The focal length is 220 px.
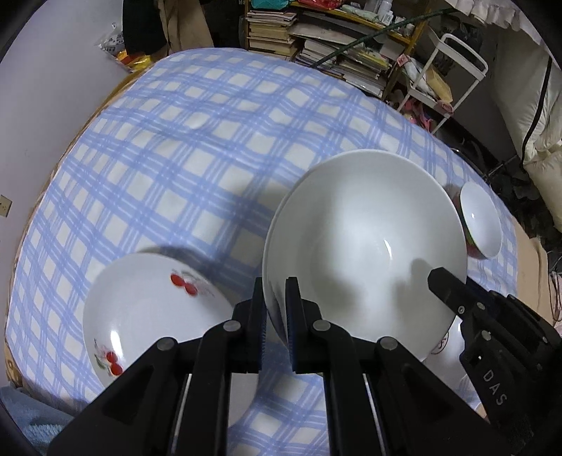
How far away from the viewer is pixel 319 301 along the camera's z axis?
0.492ft

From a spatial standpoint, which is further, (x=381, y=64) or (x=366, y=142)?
(x=381, y=64)

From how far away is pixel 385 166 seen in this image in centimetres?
12.4

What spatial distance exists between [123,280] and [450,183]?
435mm

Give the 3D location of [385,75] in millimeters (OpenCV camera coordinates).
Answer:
(455, -651, 666)

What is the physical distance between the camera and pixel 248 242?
201mm

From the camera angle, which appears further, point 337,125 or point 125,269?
point 337,125

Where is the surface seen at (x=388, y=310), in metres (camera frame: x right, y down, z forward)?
(0.085, 0.063, 0.143)

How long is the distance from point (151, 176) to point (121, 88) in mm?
322

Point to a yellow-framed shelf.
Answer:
(351, 15)

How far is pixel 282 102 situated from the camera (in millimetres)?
261

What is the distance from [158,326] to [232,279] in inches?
3.51

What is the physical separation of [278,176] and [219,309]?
0.143 metres

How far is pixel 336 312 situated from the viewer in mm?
148

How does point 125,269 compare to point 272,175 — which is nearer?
point 125,269

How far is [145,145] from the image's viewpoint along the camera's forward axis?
22.4cm

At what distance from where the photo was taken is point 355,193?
0.143 meters

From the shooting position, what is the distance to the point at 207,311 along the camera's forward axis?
0.557ft
